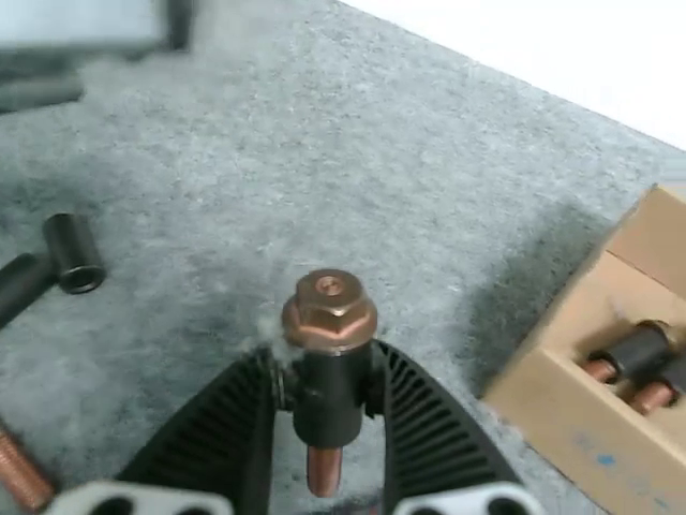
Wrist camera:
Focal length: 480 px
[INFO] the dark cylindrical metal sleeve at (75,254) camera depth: 203 millimeters
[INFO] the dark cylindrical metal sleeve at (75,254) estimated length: 37 millimeters
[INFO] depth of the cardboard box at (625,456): 170 millimeters
